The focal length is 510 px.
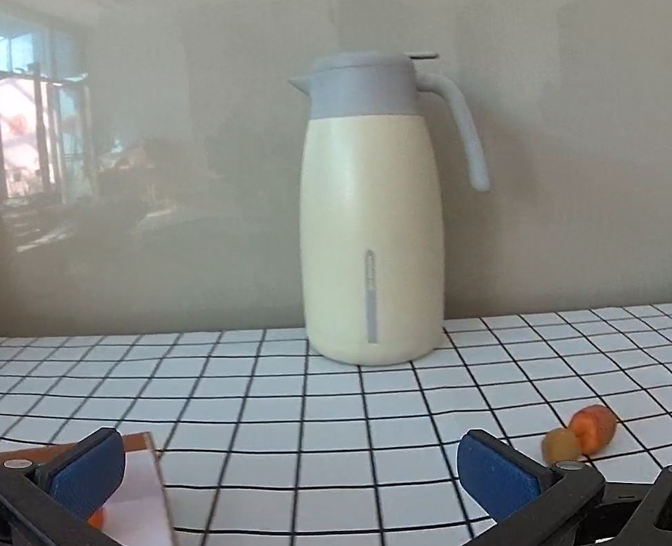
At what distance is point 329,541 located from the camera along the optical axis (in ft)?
0.774

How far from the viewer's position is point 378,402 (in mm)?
380

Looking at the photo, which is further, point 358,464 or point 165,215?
point 165,215

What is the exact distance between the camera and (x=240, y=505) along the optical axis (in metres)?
0.264

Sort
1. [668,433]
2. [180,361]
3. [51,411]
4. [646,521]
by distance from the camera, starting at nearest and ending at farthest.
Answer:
[646,521]
[668,433]
[51,411]
[180,361]

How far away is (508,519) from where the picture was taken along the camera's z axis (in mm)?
75

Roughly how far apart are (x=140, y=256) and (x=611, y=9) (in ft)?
2.103

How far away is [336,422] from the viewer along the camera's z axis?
13.87 inches

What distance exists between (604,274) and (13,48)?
30.46 inches

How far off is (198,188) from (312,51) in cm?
19.5

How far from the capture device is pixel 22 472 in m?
0.081

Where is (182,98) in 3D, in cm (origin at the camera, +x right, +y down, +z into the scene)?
(-16.3, -19.3, 52.2)

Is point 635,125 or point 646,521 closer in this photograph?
point 646,521

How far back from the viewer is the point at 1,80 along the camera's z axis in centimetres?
50.6

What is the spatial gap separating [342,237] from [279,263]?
6.26 inches

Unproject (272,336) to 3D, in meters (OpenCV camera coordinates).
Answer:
(-0.065, 0.065, 0.522)

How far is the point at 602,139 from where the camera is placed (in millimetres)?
535

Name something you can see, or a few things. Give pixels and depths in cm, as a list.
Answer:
- yellow fruit [562,443]: 27.4 cm
- grey lid [364,62]: 39.5 cm
